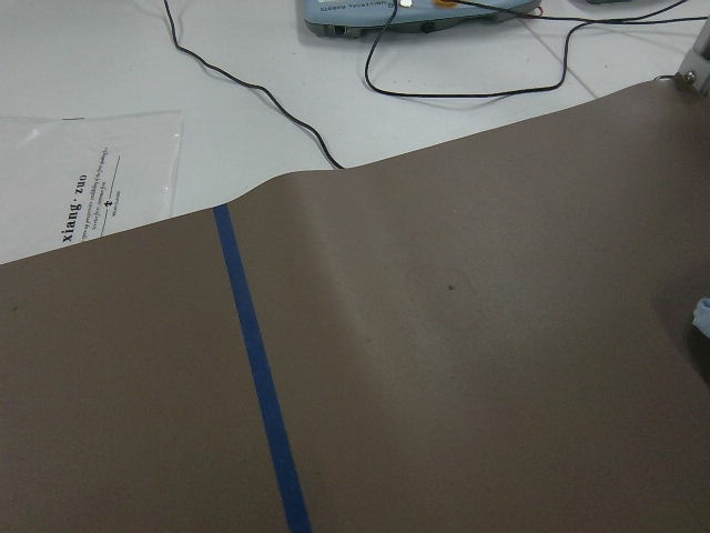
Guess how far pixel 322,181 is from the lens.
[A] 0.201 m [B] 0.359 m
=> [B]
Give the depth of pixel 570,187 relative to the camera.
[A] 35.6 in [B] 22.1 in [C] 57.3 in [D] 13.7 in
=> [D]
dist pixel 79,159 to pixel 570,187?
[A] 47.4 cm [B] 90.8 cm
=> [A]
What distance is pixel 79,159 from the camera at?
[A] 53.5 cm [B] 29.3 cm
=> [A]
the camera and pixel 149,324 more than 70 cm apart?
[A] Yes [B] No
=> [B]
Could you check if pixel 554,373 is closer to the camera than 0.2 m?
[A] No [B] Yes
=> [A]
